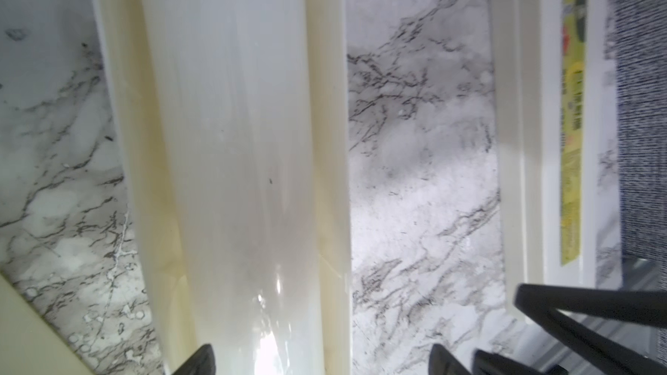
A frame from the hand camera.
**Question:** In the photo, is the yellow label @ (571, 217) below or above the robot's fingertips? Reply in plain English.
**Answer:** In the photo, the yellow label @ (571, 217) is above the robot's fingertips.

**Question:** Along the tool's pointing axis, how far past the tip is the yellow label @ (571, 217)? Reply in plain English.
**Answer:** The forward distance from the fingertips along the tool axis to the yellow label @ (571, 217) is 13.0cm.

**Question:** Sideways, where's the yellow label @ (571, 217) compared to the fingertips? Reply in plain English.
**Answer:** The side offset from the fingertips to the yellow label @ (571, 217) works out to 22.0cm right.

